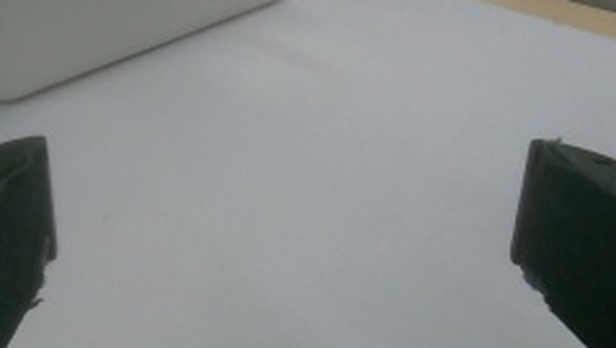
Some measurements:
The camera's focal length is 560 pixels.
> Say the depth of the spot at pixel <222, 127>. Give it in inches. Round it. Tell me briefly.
The range from the camera to the spot at pixel <222, 127> is 13 inches.
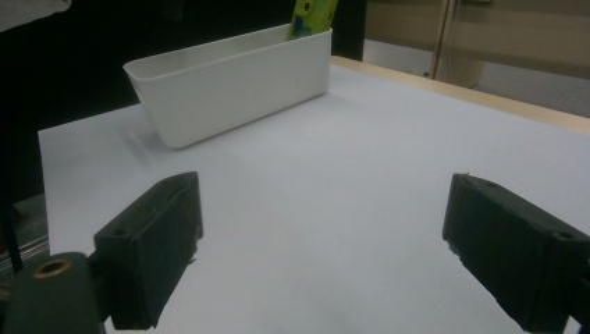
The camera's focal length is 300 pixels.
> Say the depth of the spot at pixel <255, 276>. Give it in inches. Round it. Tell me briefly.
The range from the camera to the spot at pixel <255, 276> is 9 inches.
